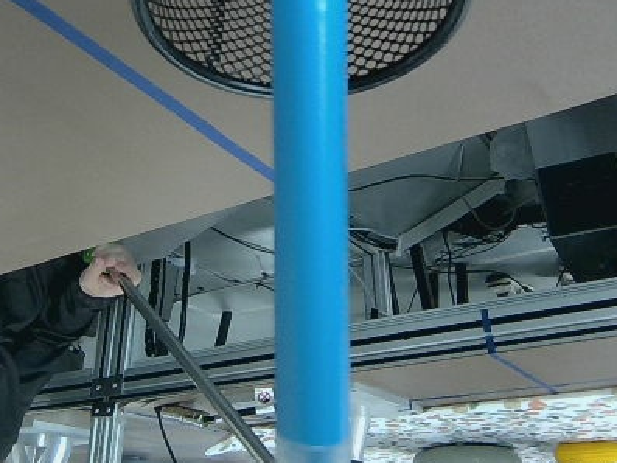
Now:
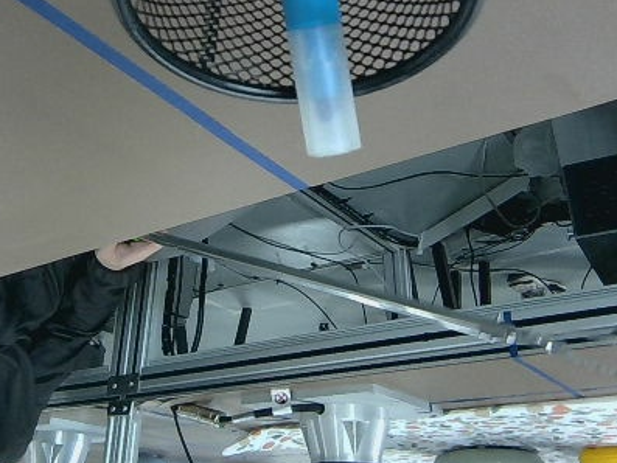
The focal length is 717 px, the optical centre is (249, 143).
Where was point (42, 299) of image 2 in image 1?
[27, 301]
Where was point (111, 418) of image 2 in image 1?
[94, 420]
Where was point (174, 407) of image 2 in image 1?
[158, 408]
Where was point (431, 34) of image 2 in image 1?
[419, 38]
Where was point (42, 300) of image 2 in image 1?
[27, 303]
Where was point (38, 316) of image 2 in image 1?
[22, 318]
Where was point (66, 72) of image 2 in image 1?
[67, 77]
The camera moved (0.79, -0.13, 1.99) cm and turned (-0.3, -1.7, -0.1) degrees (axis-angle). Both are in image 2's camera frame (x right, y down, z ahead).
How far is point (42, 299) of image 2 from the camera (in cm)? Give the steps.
In image 1: (27, 301)
Lens distortion: small
Corrected for the turn = (27, 301) rotated by (0.3, 1.7, 0.1) degrees = (50, 295)
Disparity in x = 50 - 42 = 8 px, too small to triangulate
Depth by eye ~ 114.6 cm
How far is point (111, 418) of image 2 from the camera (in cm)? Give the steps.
In image 1: (94, 420)
Lens distortion: small
Corrected for the turn = (94, 420) rotated by (0.3, 1.7, 0.1) degrees = (116, 414)
Disparity in x = 116 - 111 = 5 px, too small to triangulate
Depth by eye ~ 130.8 cm
